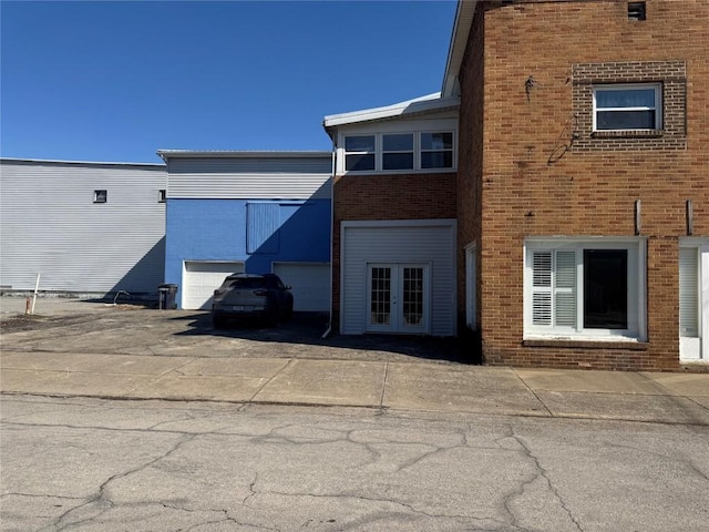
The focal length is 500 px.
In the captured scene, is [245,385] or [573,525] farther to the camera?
[245,385]

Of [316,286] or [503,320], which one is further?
[316,286]

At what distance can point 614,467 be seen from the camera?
463 centimetres

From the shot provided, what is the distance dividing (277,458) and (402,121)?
10751mm

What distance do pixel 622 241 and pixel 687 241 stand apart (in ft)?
3.62

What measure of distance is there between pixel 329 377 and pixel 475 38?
7779 mm

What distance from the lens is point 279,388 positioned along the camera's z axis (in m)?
7.54

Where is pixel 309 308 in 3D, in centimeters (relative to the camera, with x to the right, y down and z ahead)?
(-195, 185, 2164)

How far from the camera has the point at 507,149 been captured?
947 centimetres

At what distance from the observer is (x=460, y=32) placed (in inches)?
457

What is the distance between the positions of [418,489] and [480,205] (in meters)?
6.65

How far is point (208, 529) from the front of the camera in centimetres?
335

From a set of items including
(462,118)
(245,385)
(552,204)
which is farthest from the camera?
(462,118)

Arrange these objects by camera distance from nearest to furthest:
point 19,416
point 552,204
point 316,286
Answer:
point 19,416, point 552,204, point 316,286

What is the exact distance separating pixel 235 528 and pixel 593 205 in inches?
325

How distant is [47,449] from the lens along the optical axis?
4.90 metres

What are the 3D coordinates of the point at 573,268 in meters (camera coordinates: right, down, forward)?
(4.13, 0.05, 9.41)

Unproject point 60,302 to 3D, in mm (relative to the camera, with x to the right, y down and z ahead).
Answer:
(-14904, 1824, 25281)

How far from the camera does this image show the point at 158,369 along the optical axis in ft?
28.7

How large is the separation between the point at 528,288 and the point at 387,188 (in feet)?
17.6

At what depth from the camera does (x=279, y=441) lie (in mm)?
5242

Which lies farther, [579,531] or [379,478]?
[379,478]

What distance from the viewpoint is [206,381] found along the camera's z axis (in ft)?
25.9
